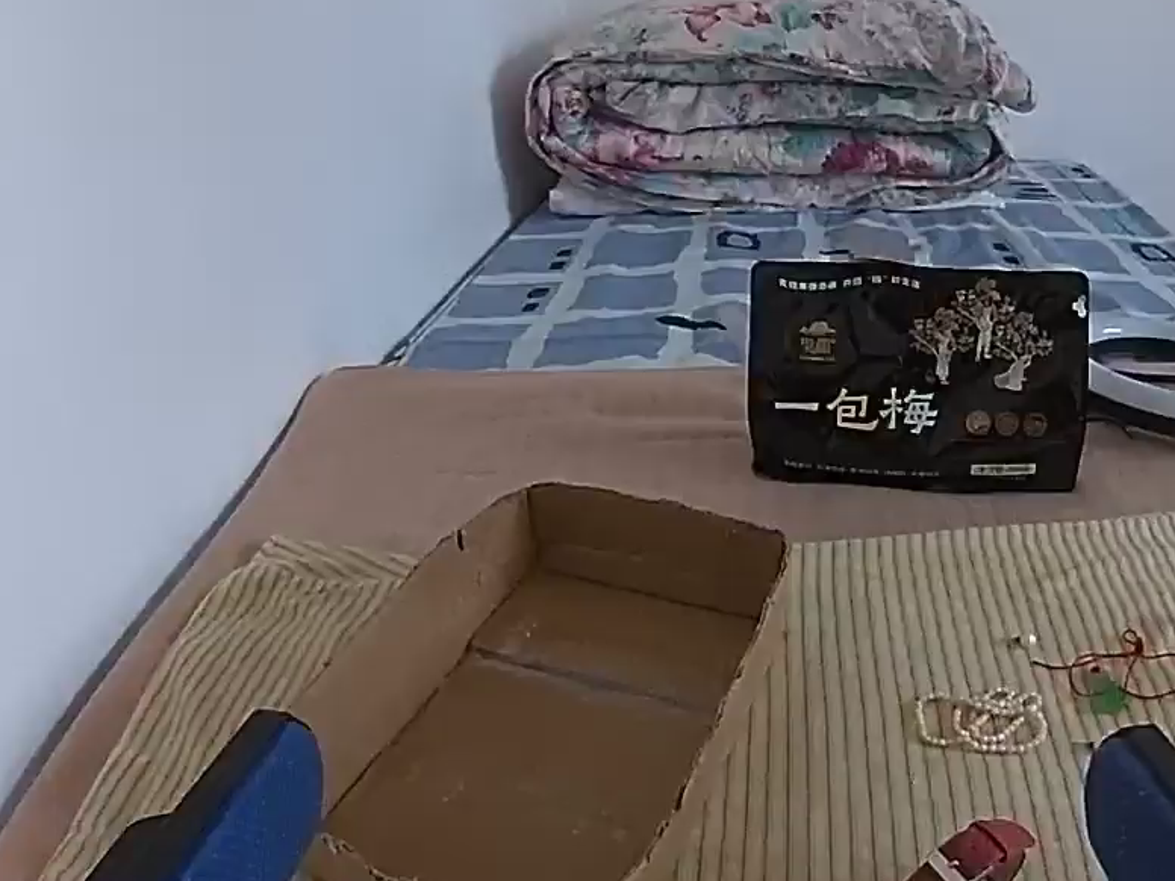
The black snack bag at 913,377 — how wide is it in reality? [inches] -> My estimate is 5.9 in.
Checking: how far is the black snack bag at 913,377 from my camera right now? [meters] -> Around 0.621 m.
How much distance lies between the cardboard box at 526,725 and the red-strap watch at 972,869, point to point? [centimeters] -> About 23.1 cm, straight-line.
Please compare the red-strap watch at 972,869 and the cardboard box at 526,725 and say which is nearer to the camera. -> The red-strap watch, it seems.
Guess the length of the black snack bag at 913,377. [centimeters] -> Maybe 23.2 cm.
